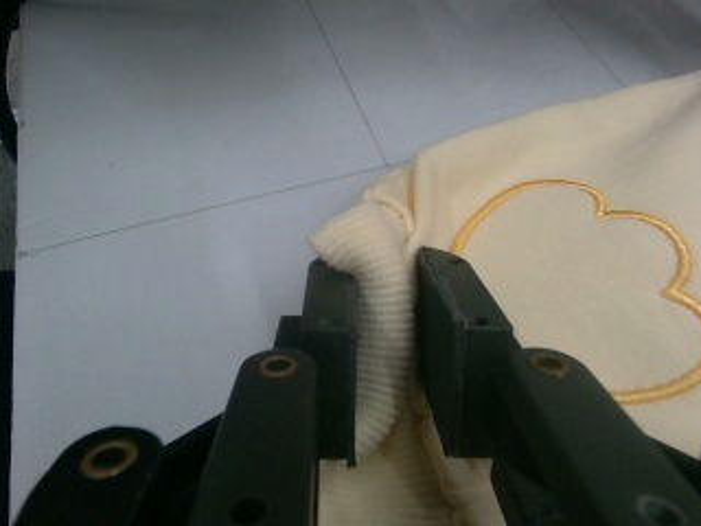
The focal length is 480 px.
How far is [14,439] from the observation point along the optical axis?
10.6cm

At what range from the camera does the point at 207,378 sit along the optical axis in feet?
0.375

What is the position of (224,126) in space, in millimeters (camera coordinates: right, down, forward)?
(-41, -45, 154)

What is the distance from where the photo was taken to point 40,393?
11.1 centimetres

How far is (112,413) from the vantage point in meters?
0.109

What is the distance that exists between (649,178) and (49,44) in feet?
0.647

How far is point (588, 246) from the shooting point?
0.097 m

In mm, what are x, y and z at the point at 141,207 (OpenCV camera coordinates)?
(-61, -16, 137)

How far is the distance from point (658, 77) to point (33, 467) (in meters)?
0.225

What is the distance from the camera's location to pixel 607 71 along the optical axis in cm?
17.4

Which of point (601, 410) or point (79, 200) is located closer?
point (601, 410)

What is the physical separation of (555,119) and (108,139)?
5.24 inches

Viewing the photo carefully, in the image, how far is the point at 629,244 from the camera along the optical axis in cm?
9.7

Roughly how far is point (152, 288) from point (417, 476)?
0.272 ft

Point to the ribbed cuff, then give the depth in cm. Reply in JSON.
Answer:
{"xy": [382, 329], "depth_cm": 8.6}

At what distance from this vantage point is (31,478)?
102mm

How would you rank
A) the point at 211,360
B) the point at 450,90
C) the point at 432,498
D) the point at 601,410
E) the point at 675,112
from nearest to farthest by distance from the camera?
the point at 601,410 < the point at 432,498 < the point at 211,360 < the point at 675,112 < the point at 450,90

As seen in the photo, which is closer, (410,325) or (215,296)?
(410,325)
